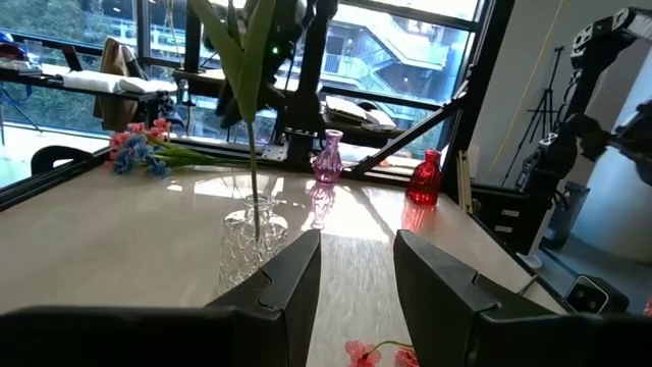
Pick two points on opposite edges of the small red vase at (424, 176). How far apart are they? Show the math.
True size ≈ 5.8 cm
Edge pixels: (412, 174), (439, 180)
Size in the image = √((439 − 412)² + (180 − 174)²) = 28 px
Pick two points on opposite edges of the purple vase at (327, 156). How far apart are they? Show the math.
True size ≈ 11.6 cm
Edge pixels: (327, 183), (328, 130)
Size in the image = √((328 − 327)² + (183 − 130)²) = 53 px
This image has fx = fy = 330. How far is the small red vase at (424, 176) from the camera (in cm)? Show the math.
Depth = focal length × true size ÷ size in the image = 330 × 5.8 ÷ 28 = 68.4 cm
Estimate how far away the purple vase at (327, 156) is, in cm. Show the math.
Depth = focal length × true size ÷ size in the image = 330 × 11.6 ÷ 53 = 72.2 cm
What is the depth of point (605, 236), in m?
3.12
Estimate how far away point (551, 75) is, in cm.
298.7
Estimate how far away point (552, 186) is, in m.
0.84
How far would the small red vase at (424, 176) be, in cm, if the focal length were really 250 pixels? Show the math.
Depth = focal length × true size ÷ size in the image = 250 × 5.8 ÷ 28 = 51.8 cm
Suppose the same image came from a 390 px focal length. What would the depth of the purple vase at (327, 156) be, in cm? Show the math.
Depth = focal length × true size ÷ size in the image = 390 × 11.6 ÷ 53 = 85.4 cm
